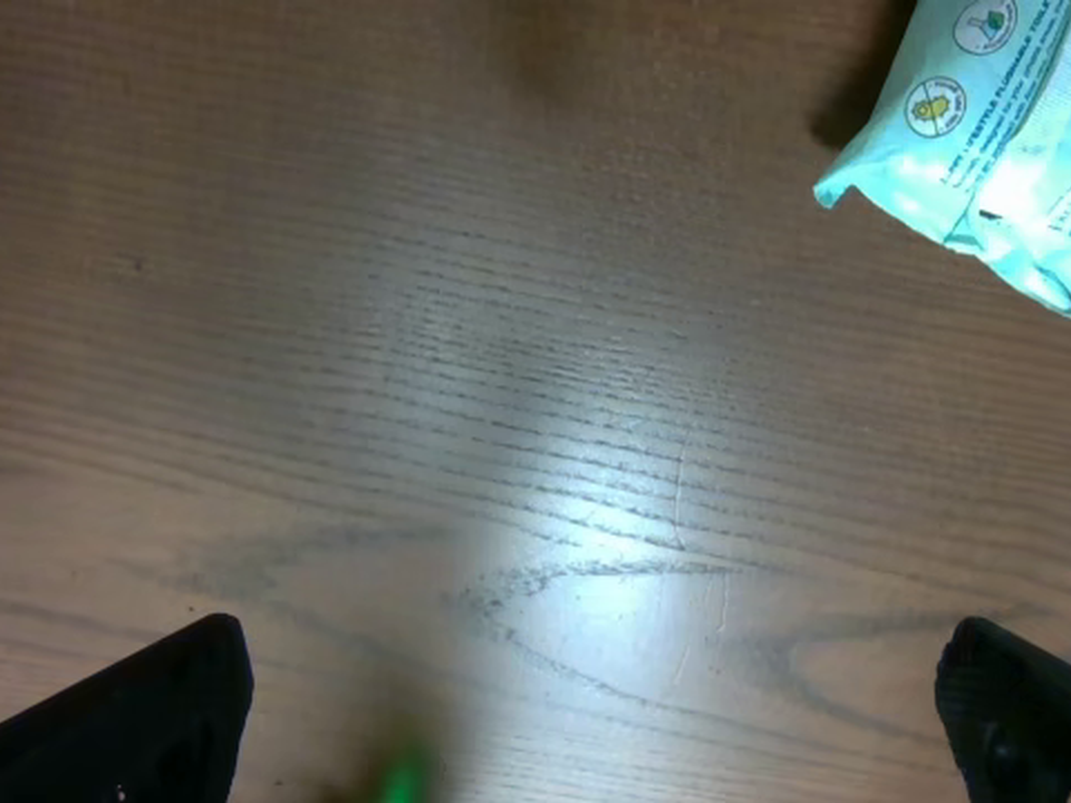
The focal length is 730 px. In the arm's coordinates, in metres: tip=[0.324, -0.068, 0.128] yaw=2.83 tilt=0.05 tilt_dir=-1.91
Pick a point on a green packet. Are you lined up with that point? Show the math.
Green packet: at (1045, 90)
Spot straight below the gripper: (584, 328)
Offset right in the image ~ 0.104 m
Offset up in the image ~ 0.069 m
Image right, in the arm's axes = (cos(yaw), sin(yaw)) = (cos(2.83), sin(2.83)) = (-0.952, 0.307)
Image up, in the arm's axes = (-sin(yaw), cos(yaw)) = (-0.307, -0.952)
Move = offset right * image right + offset up * image up = 0.104 * (-0.952, 0.307) + 0.069 * (-0.307, -0.952) = (-0.120, -0.034) m
Goal = tip + move = (0.324, -0.068) + (-0.120, -0.034) = (0.204, -0.102) m
Distance to move = sqrt((-0.120)**2 + (-0.034)**2) = 0.125 m
Lined up (within 0.02 m)? 0.125 >= 0.02, so no
